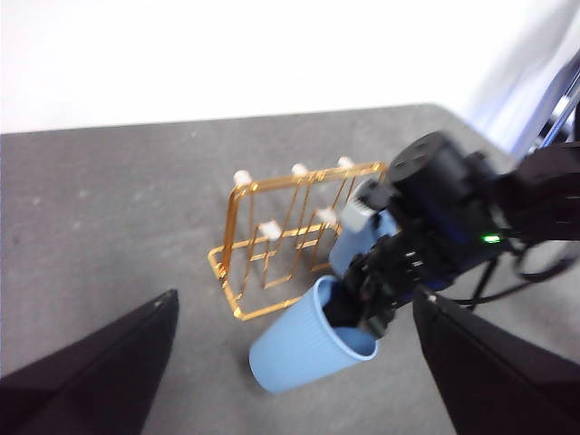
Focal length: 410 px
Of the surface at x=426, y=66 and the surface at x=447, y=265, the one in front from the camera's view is the surface at x=447, y=265.
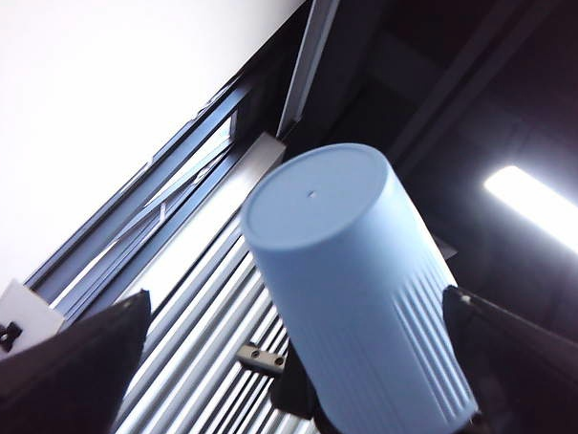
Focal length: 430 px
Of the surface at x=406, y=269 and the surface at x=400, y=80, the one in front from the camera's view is the surface at x=406, y=269.
